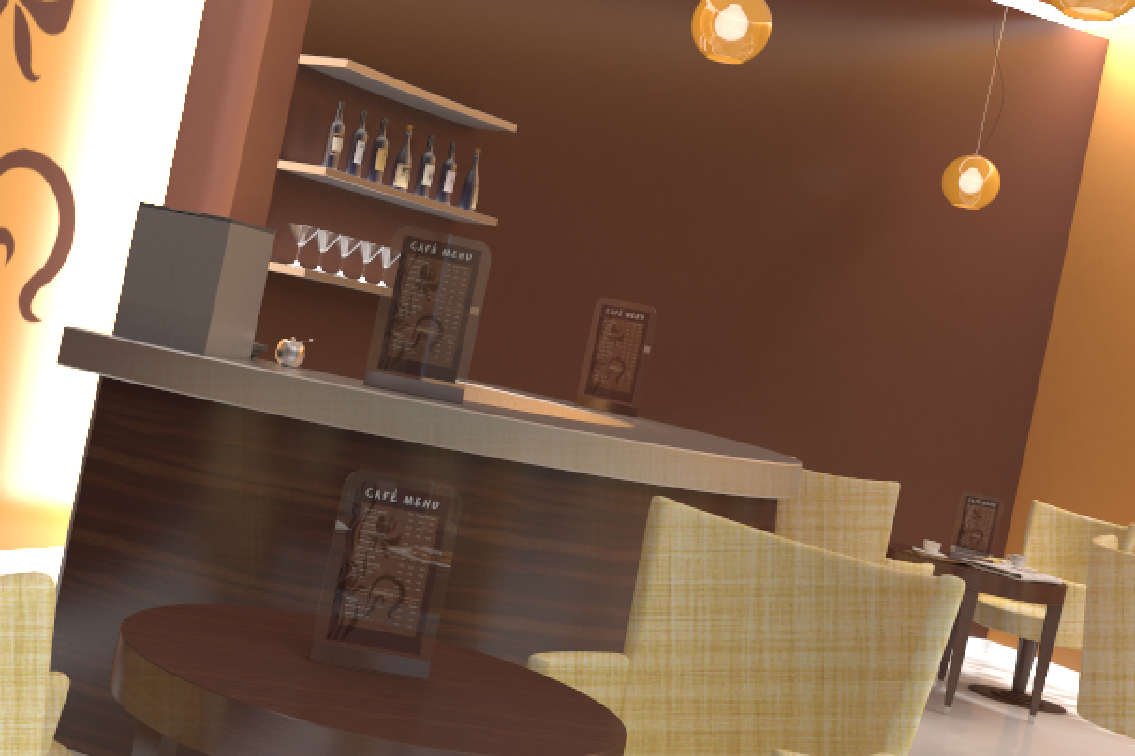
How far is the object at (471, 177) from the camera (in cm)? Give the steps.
Endpoints: (478, 149), (466, 210)
True span ≈ 29.0 cm
Span in the image = √((478 - 466)² + (210 - 149)²) = 62 px
Focal length ≈ 1660 px
Depth = focal length · true span / span in the image = 1660 · 29.0 / 62 = 776.5 cm
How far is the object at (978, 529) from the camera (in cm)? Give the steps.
Endpoints: (983, 496), (969, 557)
True span ≈ 30.8 cm
Span in the image = √((983 - 969)² + (557 - 496)²) = 63 px
Depth = focal length · true span / span in the image = 1660 · 30.8 / 63 = 811.6 cm
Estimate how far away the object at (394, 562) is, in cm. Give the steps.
Endpoints: (404, 479), (366, 670)
True span ≈ 33.2 cm
Span in the image = √((404 - 366)² + (670 - 479)²) = 195 px
Depth = focal length · true span / span in the image = 1660 · 33.2 / 195 = 282.6 cm
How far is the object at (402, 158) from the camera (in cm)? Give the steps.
Endpoints: (408, 124), (400, 191)
True span ≈ 29.6 cm
Span in the image = √((408 - 400)² + (191 - 124)²) = 67 px
Depth = focal length · true span / span in the image = 1660 · 29.6 / 67 = 733.4 cm
